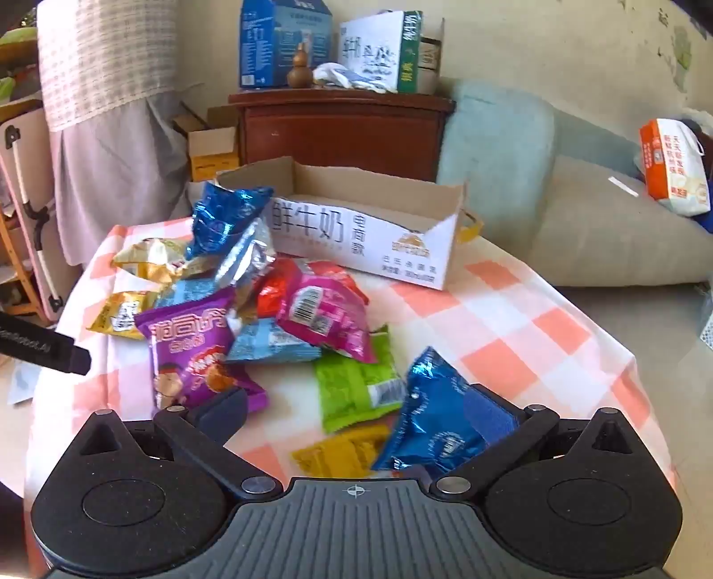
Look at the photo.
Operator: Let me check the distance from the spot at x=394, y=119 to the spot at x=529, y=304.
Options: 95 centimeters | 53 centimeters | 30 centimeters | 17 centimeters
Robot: 53 centimeters
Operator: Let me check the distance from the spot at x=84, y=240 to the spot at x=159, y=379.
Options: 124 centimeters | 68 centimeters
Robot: 68 centimeters
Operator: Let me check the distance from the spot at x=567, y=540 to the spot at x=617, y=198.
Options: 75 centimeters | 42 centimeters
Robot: 75 centimeters
